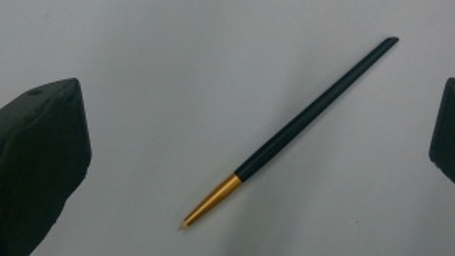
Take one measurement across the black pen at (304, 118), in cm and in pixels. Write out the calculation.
True size ~ 14.8 cm
Edge pixels: (181, 228), (394, 38)
Size in the image = sqrt((394 - 181)**2 + (228 - 38)**2) = 285 px
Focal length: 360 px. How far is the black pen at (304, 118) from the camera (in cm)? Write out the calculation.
Distance from the camera = focal length * true size / size in the image = 360 * 14.8 / 285 = 18.7 cm
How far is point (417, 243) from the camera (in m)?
0.174
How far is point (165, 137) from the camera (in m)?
0.192
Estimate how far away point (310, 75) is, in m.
0.189
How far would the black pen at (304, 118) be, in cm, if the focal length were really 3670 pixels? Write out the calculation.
Distance from the camera = focal length * true size / size in the image = 3670 * 14.8 / 285 = 190.6 cm
